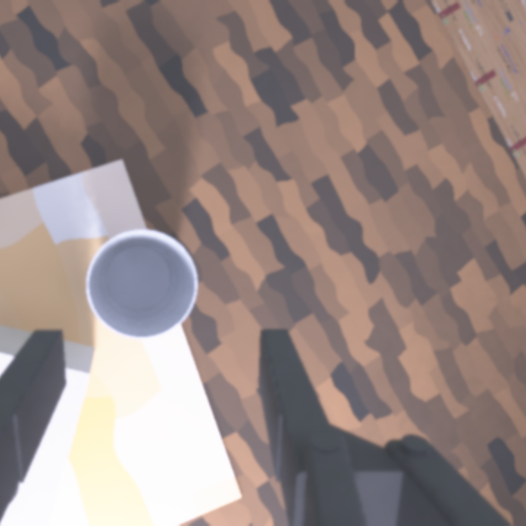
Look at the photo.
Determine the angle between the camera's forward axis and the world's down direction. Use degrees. 15°.
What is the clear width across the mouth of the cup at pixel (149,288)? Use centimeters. 6 centimetres.
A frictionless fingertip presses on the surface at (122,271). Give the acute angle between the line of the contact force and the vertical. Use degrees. 0°.
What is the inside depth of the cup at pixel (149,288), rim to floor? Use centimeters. 6 centimetres.
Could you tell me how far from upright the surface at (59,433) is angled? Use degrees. 90°.
